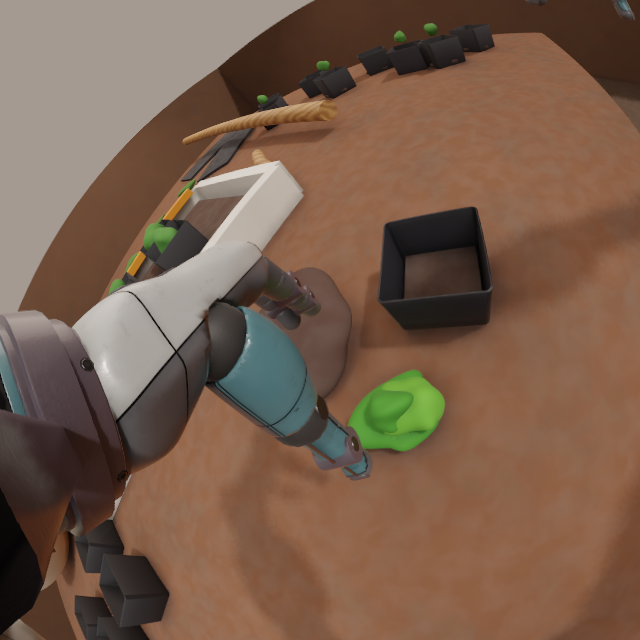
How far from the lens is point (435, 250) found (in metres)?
0.442

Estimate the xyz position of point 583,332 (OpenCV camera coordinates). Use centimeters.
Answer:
(36.6, 1.7, 26.9)

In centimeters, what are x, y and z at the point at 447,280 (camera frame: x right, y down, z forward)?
(19.6, -6.1, 40.1)

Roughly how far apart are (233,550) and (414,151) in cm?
100.7

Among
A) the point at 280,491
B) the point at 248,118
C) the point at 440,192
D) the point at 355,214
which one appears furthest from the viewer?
the point at 248,118

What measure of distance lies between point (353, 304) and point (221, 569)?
592mm

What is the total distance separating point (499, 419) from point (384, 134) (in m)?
0.855

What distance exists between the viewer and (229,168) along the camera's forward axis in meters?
1.474

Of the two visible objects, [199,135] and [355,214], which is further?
[199,135]

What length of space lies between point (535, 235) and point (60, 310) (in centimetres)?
381.3

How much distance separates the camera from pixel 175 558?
43.2 centimetres

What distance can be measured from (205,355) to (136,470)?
0.147ft

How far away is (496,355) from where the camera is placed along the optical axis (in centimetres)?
33.5

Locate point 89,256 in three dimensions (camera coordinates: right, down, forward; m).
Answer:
(-2.678, -0.738, 2.444)

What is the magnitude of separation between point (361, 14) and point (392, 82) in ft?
8.215

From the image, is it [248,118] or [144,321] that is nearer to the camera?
[144,321]

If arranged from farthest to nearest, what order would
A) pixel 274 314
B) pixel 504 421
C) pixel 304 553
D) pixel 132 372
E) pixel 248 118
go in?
pixel 248 118, pixel 304 553, pixel 504 421, pixel 274 314, pixel 132 372

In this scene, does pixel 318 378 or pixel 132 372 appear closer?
pixel 132 372

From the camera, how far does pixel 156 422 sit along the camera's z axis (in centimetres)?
6.4

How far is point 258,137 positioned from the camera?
60.31 inches

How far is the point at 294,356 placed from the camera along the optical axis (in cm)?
11.0

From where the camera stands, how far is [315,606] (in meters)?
0.273

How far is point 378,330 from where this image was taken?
457mm
